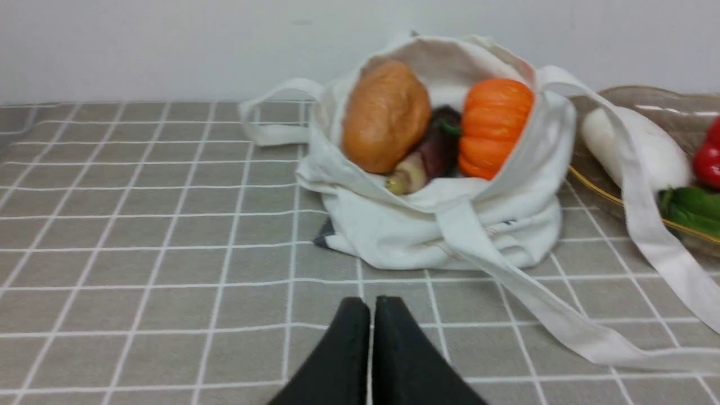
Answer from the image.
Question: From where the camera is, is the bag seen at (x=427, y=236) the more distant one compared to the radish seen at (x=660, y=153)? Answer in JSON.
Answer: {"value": false}

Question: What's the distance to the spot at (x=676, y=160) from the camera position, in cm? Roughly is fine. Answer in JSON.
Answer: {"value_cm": 40}

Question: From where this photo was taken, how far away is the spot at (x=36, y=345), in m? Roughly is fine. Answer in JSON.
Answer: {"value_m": 0.30}

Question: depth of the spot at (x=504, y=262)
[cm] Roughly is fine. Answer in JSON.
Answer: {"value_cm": 29}

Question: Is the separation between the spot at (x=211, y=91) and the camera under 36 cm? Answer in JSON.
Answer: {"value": false}

